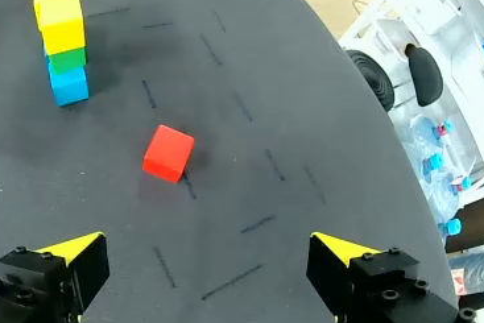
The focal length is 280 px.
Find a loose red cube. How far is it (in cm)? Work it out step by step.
Position in the image: (168, 153)
Endpoints: (147, 145), (188, 162)
Size in the image = √((188 - 147)² + (162 - 145)²) = 44 px
True size ≈ 3.2 cm
Depth = focal length · true size / size in the image = 280 · 3.2 / 44 = 20.4 cm
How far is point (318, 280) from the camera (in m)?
0.095
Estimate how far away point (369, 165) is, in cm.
29.5
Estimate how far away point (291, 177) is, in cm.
25.8
